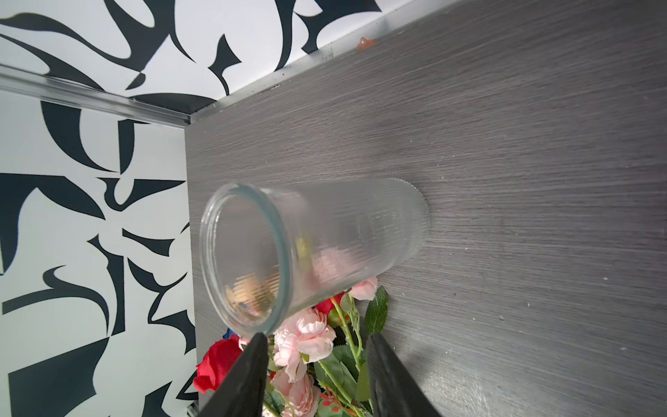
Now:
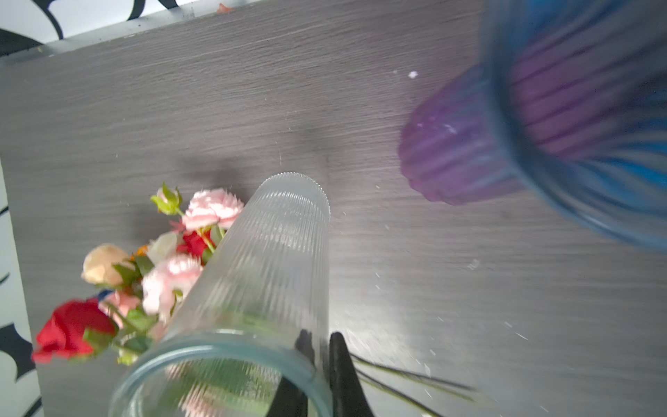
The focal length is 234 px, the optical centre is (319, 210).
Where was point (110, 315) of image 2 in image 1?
hidden
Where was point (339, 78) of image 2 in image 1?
[532, 108]
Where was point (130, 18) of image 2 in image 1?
[277, 68]
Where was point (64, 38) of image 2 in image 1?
[229, 94]
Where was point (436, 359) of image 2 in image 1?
out of view
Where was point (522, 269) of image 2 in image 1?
out of view
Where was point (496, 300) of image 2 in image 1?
out of view
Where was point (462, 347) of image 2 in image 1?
out of view
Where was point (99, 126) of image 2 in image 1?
[248, 167]
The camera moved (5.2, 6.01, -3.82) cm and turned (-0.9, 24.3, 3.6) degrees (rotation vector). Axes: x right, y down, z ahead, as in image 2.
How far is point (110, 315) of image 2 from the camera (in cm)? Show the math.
Match in image 1: hidden, so can't triangulate
Depth by eye ≈ 26.6 cm
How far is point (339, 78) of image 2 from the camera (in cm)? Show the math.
Match in image 1: (532, 108)
Lens distortion: small, but non-square pixels can throw off triangulation
Depth by eye ≈ 28.4 cm
